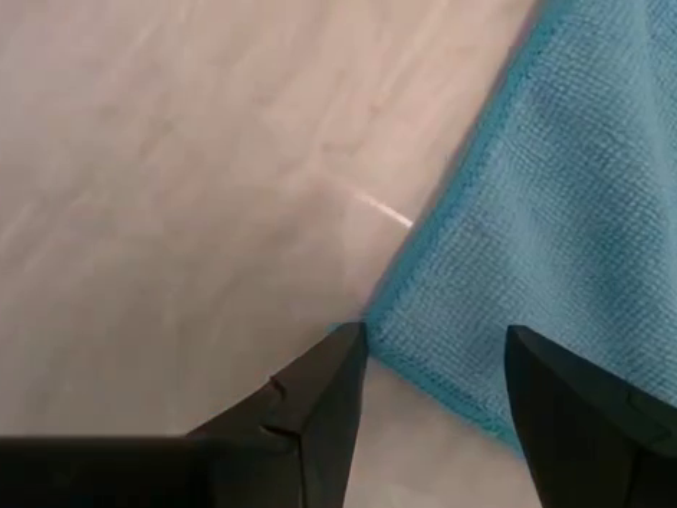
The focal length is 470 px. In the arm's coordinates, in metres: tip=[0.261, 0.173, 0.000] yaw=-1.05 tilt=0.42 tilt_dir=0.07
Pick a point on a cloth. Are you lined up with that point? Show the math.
Cloth: pixel (437, 334)
Going straight down, the gripper lands at: (432, 337)
Offset right in the image ≈ 0.001 m
Offset up in the image ≈ 0.000 m
Image right, in the arm's axes = (cos(yaw), sin(yaw)) = (cos(-1.05), sin(-1.05)) = (0.498, -0.867)
Image up, in the arm's axes = (-sin(yaw), cos(yaw)) = (0.867, 0.498)
Move = offset right · image right + offset up · image up = 0.001 · (0.498, -0.867) + 0.000 · (0.867, 0.498) = (0.000, -0.001) m
Goal = tip + move = (0.261, 0.173) + (0.000, -0.001) = (0.261, 0.172) m
Distance to move = √(0.000² + (-0.001)²) = 0.001 m
Lined up (within 0.02 m)? 0.001 < 0.02, so yes
